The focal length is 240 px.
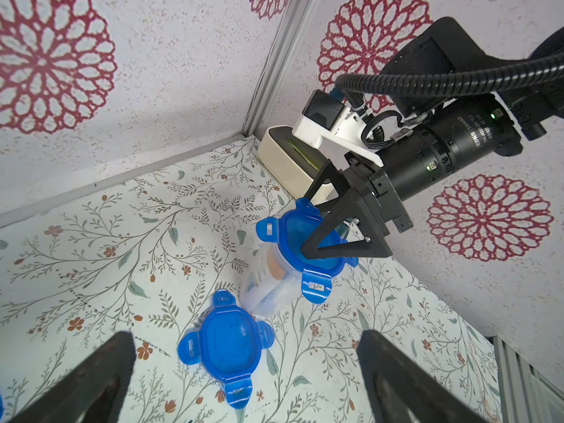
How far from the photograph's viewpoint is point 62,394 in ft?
0.183

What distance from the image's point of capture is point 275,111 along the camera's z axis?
664mm

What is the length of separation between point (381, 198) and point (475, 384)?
1.617 ft

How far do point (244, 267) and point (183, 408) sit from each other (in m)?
0.186

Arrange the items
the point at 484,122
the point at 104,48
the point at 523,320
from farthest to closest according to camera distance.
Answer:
the point at 523,320 > the point at 104,48 > the point at 484,122

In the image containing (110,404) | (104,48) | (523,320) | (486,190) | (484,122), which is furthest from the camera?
(523,320)

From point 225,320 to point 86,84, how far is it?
345 mm

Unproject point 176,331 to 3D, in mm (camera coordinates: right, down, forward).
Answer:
(-134, 142, 286)

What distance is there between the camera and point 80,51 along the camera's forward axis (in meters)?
0.250

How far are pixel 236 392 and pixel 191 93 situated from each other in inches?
17.91

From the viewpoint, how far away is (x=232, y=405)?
27.1cm

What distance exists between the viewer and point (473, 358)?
1.753 feet

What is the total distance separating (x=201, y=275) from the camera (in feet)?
1.133

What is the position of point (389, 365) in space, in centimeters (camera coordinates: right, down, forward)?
(3.5, 4.7, 8.3)

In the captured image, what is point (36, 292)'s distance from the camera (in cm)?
23.8

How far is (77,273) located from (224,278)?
19.1cm

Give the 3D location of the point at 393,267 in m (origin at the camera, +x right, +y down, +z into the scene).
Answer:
(0.256, 0.124, 0.595)

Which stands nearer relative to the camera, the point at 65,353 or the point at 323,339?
the point at 65,353

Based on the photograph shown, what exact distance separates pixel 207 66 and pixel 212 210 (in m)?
0.252

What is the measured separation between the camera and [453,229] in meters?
0.565

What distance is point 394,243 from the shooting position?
0.646 metres

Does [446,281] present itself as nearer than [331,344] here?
No
